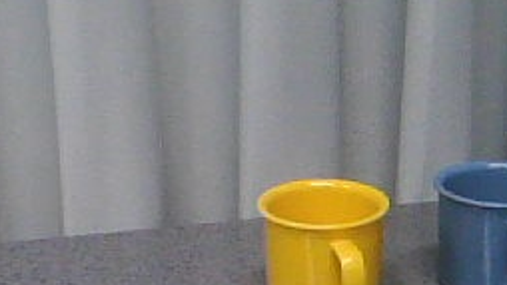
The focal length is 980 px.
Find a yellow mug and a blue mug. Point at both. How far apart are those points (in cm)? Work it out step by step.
Yellow mug: at (312, 280), depth ≈ 56.7 cm
Blue mug: at (500, 208), depth ≈ 55.9 cm
Offset across the image ≈ 11.2 cm
Depth offset = 56.7 - 55.9 = 0.8 cm
Total distance = √(offset across the image² + depth offset²) = √(11.2² + 0.8²) = 11.2 cm
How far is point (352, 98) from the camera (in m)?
0.735
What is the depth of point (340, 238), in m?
0.551
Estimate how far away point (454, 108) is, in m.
0.723
